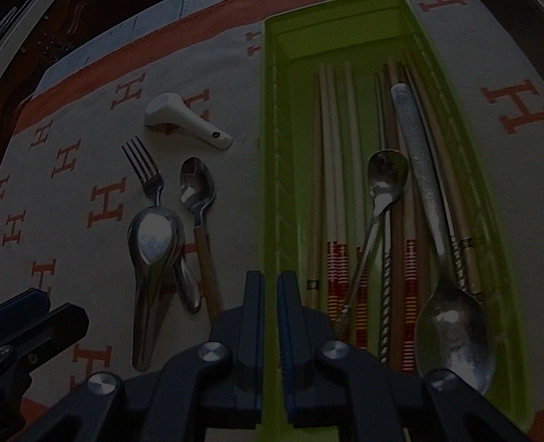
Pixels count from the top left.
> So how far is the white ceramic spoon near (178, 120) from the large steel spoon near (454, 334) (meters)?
0.261
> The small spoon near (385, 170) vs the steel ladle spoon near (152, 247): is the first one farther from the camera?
no
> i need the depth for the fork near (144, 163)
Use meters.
0.300
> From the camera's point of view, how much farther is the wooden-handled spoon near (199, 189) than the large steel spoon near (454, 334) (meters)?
0.114
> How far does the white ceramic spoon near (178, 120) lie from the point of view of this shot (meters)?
0.289
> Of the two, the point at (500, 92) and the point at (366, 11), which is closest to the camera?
point at (500, 92)
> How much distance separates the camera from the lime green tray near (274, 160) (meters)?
0.208
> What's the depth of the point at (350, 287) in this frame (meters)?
0.187
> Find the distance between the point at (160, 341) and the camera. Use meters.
0.224
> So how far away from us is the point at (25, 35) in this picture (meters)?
0.551
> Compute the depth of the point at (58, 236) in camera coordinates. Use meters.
0.309
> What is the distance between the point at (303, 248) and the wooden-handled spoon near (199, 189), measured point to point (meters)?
0.092
